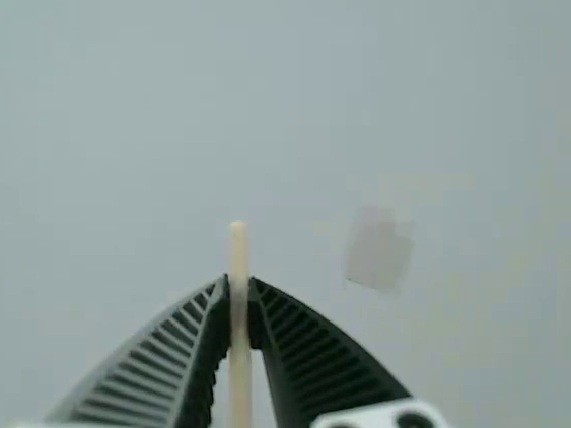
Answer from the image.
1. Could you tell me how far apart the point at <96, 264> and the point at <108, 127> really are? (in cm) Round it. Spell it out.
Eleven centimetres.
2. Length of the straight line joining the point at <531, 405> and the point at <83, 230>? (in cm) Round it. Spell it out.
Forty-five centimetres.
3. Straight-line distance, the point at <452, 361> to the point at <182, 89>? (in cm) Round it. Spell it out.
Thirty-five centimetres.
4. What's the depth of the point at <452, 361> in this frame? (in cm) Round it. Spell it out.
Forty-four centimetres.
